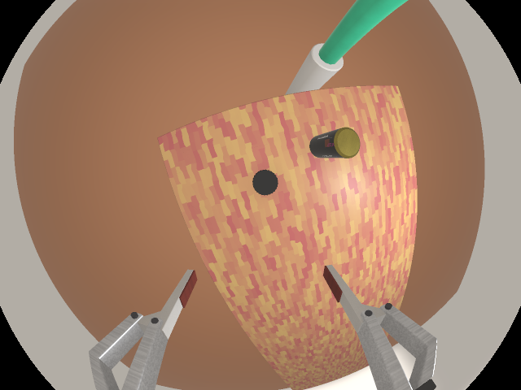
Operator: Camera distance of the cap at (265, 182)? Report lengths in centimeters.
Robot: 38.3cm
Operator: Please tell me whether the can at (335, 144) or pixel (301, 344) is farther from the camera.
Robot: pixel (301, 344)
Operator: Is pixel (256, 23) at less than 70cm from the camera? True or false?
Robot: false
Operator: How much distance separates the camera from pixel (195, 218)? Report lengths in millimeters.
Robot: 406mm
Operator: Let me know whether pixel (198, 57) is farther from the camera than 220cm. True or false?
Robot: false
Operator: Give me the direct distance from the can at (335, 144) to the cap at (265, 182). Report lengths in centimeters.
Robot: 17.6cm
